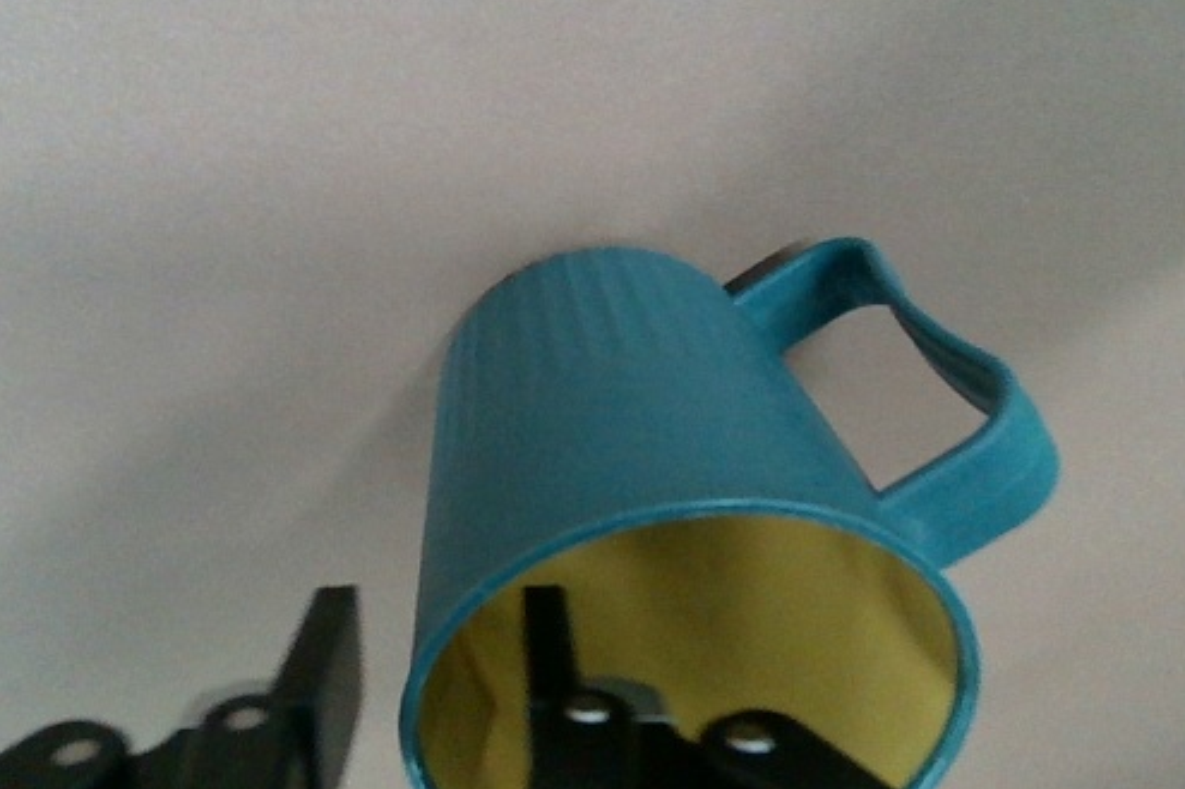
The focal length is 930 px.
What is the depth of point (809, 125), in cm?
19.9
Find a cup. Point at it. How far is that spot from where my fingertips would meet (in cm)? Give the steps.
Where the fingertips would meet: at (441, 631), depth ≈ 16.4 cm
Cup: at (632, 447), depth ≈ 14.0 cm
Ahead = object depth − fingertip depth = 14.0 − 16.4 = -2.4 cm
Right of the fingertips ≈ 3.0 cm
Down from the fingertips ≈ -3.7 cm
Distance = √(ahead² + right² + down²) = √((-2.4)² + 3.0² + (-3.7)²) = 5.3 cm
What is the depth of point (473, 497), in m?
0.148
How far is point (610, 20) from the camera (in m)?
0.188
